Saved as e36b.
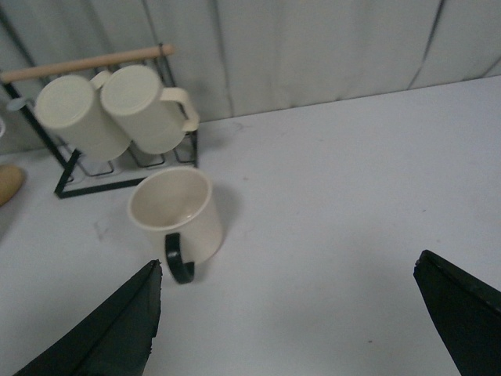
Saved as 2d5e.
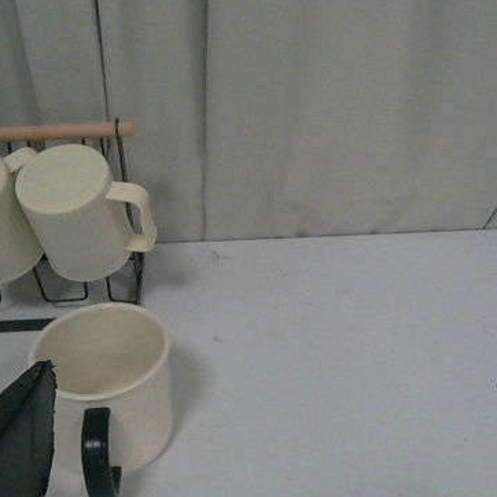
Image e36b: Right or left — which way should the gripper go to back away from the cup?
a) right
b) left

a

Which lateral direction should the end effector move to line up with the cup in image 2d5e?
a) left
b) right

a

